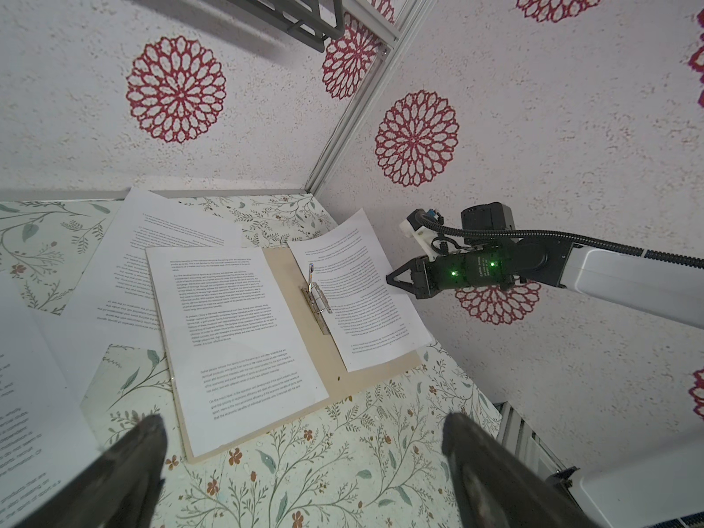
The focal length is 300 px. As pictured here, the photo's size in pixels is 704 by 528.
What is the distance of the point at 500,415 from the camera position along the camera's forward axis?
70.9 cm

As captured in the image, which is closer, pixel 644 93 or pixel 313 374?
pixel 313 374

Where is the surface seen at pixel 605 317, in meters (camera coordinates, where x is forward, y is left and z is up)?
(0.644, -0.478, -0.097)

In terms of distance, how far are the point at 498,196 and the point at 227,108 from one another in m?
0.60

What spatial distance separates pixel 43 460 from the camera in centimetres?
23.0

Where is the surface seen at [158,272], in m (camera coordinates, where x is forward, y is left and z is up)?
(0.412, 0.295, -0.012)

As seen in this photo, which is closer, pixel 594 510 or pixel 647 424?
pixel 594 510

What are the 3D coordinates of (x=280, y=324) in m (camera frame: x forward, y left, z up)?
(0.492, 0.125, -0.096)

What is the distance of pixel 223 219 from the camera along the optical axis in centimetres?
57.7

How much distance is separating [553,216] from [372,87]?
49.9 centimetres

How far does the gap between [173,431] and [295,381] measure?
6.82 inches

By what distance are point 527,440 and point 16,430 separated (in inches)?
33.77

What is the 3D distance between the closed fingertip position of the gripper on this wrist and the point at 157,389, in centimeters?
32.7

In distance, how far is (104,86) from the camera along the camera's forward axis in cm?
38.0

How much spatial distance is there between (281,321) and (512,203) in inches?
21.43

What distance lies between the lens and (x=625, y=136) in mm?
585

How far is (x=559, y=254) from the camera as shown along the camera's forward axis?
43.8 centimetres

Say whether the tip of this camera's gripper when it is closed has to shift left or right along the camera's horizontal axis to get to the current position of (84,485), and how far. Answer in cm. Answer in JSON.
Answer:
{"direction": "left", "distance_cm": 4.5}

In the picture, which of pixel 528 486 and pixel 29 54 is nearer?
pixel 528 486

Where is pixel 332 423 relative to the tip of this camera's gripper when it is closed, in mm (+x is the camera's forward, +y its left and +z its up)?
(343, 18, -169)

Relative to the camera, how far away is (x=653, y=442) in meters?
0.64

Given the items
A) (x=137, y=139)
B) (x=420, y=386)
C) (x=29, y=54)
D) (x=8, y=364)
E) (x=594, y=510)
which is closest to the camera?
(x=8, y=364)

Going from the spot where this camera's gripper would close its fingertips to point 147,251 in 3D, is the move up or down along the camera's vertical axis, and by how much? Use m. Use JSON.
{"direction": "up", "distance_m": 0.069}

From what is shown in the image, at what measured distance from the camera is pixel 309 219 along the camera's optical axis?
775 millimetres

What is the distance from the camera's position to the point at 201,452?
309mm

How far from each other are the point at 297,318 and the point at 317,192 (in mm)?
503

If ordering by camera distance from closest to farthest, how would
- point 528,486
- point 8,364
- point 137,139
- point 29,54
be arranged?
point 528,486
point 8,364
point 29,54
point 137,139
